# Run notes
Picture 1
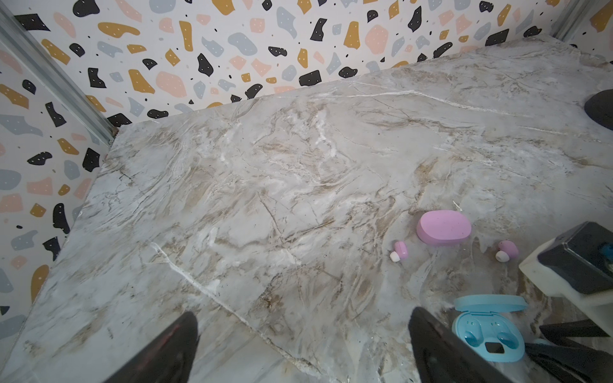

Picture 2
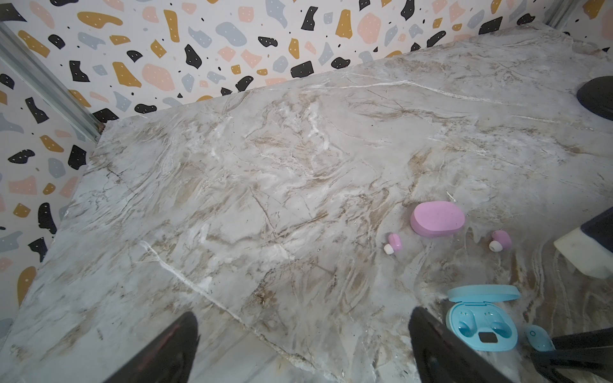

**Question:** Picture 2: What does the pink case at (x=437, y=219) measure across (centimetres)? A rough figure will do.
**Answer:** ~4 centimeters

